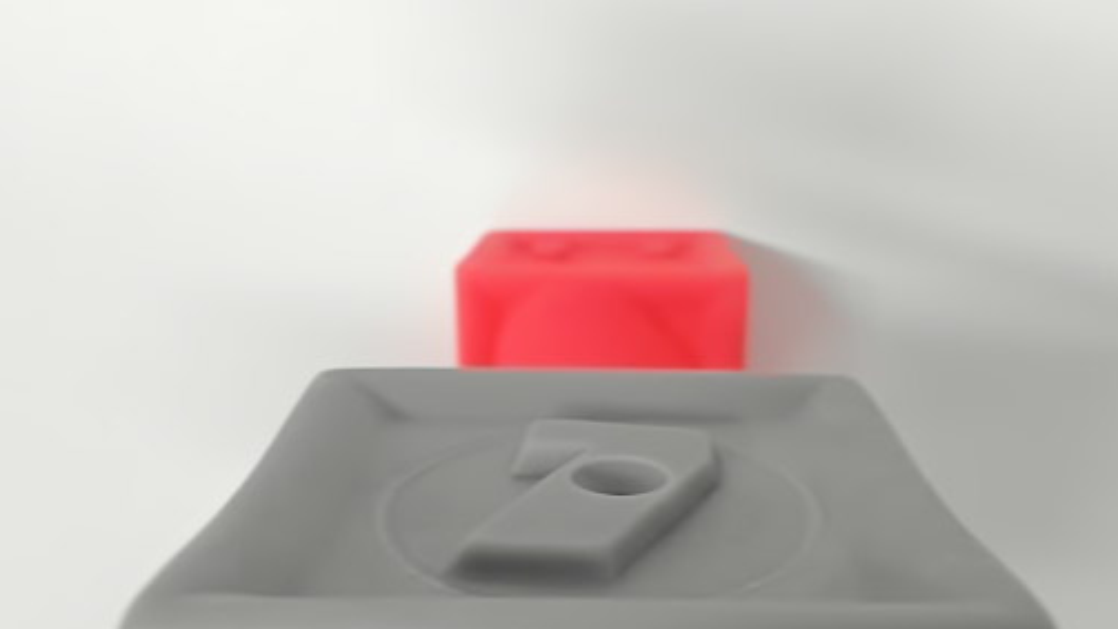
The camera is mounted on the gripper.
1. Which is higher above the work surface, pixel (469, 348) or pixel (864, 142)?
pixel (469, 348)
